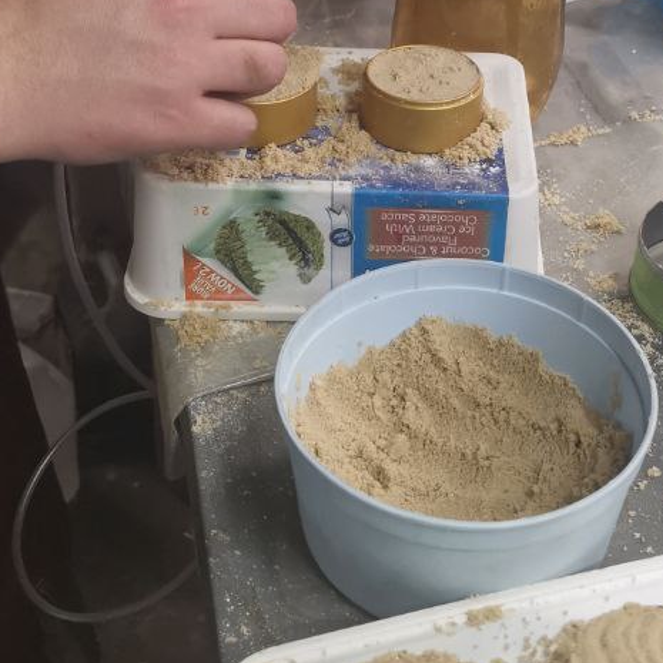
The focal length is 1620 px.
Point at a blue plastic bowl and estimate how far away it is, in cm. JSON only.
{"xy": [428, 542], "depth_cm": 60.6}
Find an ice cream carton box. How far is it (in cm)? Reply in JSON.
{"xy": [331, 206], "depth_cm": 72.1}
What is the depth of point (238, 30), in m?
0.71
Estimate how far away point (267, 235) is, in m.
0.73
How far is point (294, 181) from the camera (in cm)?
72.1
